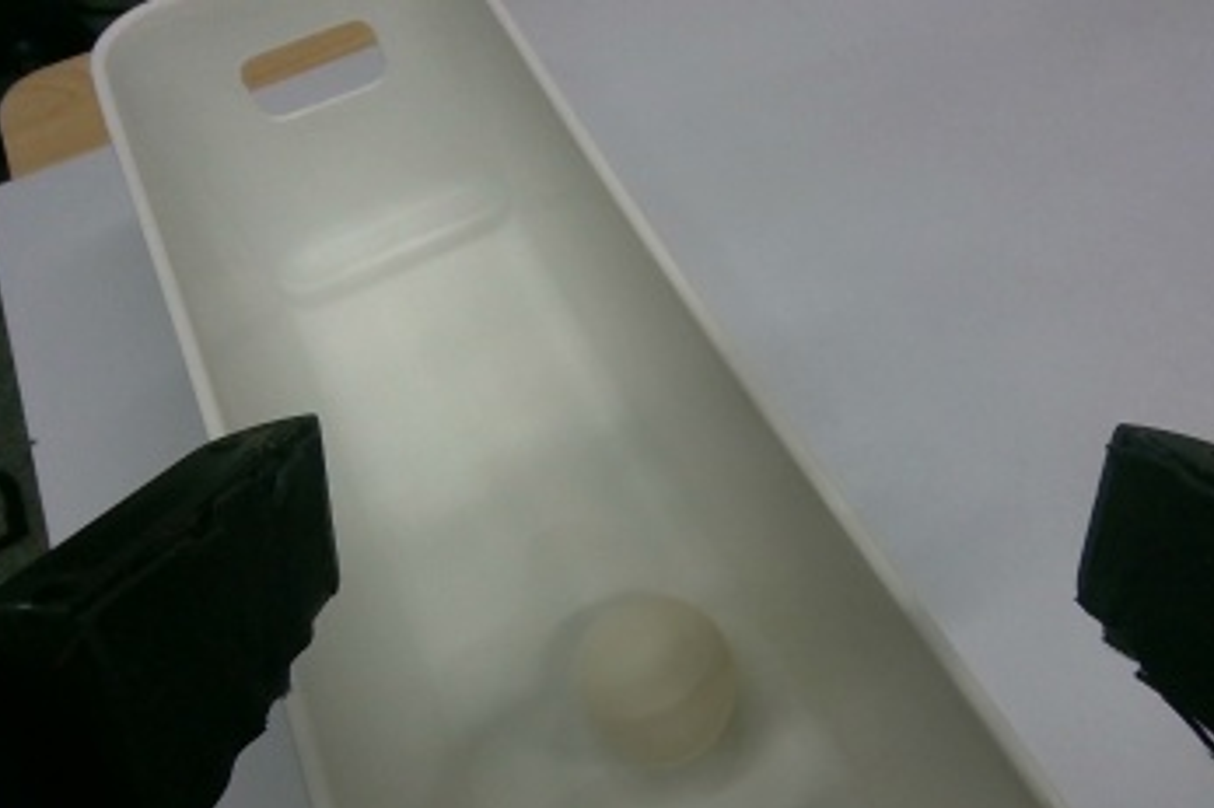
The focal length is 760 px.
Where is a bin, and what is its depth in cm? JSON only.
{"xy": [736, 404], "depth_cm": 14.8}
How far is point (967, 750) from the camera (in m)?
0.123
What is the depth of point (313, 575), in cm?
8.2
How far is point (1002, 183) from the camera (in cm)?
27.8
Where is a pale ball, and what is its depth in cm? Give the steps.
Pixel: (648, 673)
Endpoints: (655, 596), (655, 760)
Apparent size = 760 - 596 = 164 px
True size ≈ 4.3 cm
Distance from the camera = focal length * true size / apparent size = 760 * 4.3 / 164 = 19.9 cm
